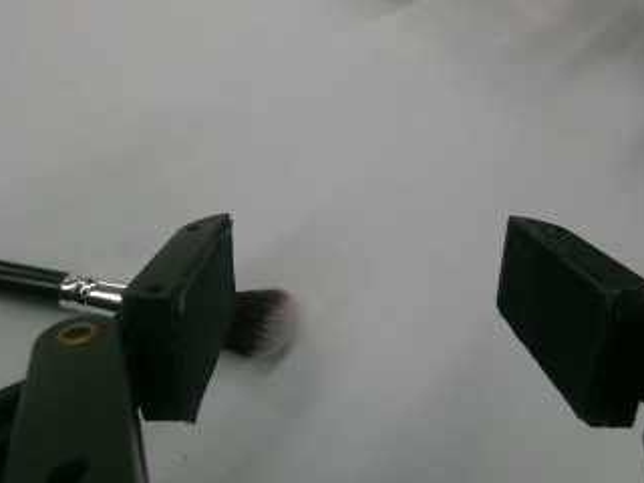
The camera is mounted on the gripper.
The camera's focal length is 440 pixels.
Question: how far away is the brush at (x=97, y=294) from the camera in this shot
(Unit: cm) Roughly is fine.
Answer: ~15 centimeters.

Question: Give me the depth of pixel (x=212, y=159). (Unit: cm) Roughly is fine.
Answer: ~20 centimeters.

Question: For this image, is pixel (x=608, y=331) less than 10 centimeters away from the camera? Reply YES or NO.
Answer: YES.

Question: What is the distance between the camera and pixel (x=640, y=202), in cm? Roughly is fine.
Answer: ~25 centimeters.

